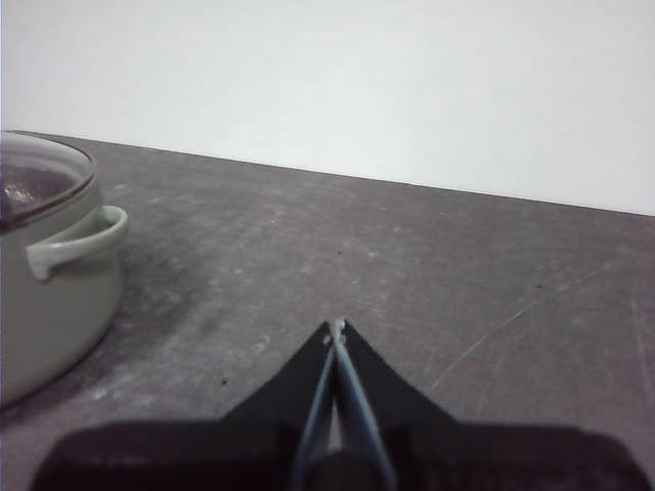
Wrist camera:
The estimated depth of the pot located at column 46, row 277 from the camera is 29 cm.
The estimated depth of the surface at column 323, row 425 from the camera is 10 cm.
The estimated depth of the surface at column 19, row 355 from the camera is 29 cm.
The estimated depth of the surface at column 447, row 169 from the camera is 77 cm.
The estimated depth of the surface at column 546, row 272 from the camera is 53 cm.
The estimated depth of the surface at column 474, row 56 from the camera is 68 cm.
